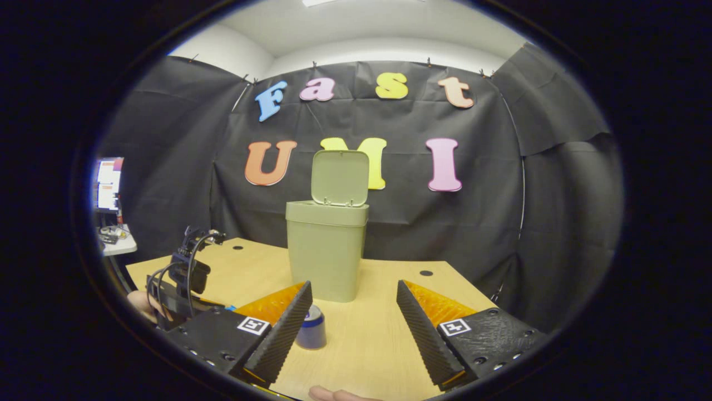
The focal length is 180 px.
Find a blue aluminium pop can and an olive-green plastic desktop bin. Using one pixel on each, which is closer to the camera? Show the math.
Blue aluminium pop can: at (312, 332), depth ≈ 19.7 cm
Olive-green plastic desktop bin: at (327, 219), depth ≈ 39.0 cm
Depths: 19.7 < 39.0
Closer: blue aluminium pop can
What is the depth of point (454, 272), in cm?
60.6
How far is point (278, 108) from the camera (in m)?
0.867
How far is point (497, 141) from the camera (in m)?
0.667
